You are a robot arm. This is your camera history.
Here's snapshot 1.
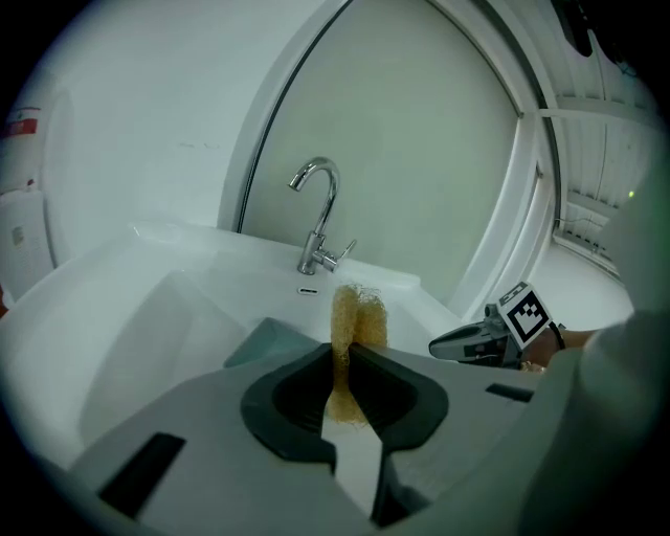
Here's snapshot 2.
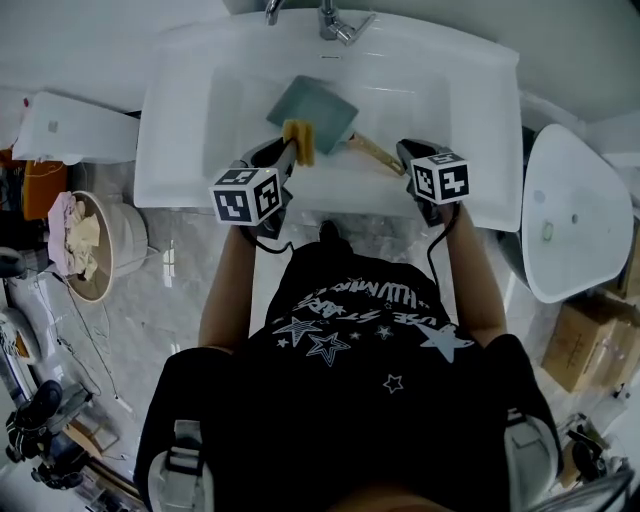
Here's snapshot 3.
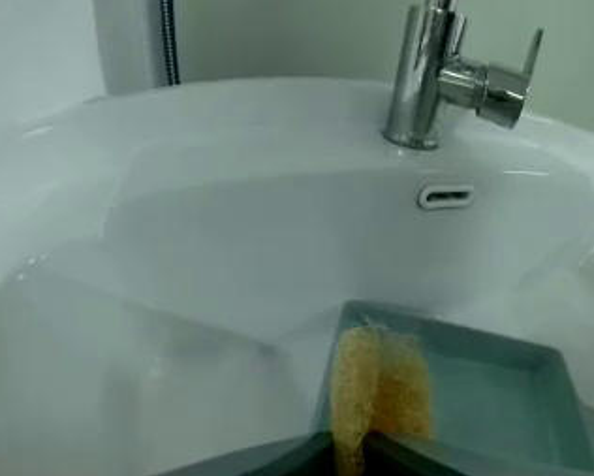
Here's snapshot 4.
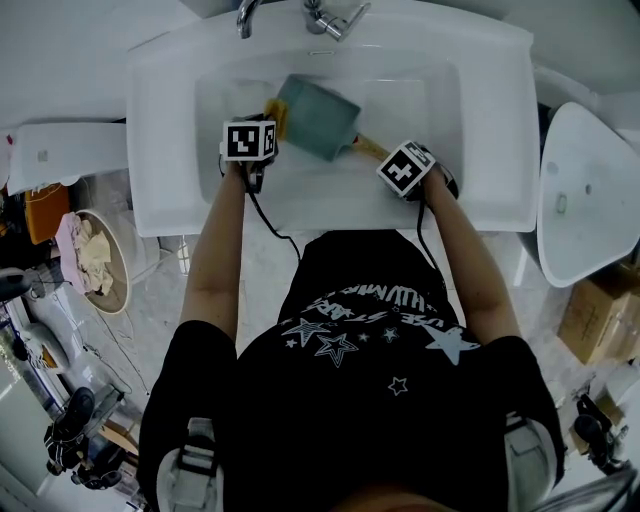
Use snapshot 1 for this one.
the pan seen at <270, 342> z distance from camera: 32 centimetres
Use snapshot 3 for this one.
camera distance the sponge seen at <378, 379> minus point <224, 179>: -7 centimetres
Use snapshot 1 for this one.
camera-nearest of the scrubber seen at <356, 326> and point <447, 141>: the scrubber seen at <356, 326>
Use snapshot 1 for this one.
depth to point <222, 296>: 30 centimetres
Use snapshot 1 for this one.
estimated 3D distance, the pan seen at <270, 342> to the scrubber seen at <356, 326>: 30 centimetres
